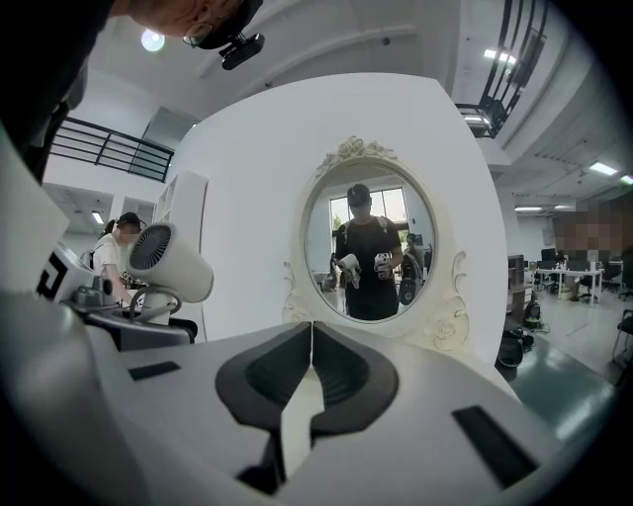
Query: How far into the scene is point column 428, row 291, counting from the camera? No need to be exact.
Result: About 363 millimeters.
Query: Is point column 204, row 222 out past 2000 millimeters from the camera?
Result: No.
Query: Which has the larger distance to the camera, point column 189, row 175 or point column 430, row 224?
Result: Point column 189, row 175.
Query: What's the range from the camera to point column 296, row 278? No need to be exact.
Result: About 553 millimeters.
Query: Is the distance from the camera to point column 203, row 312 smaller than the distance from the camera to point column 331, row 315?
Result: No.
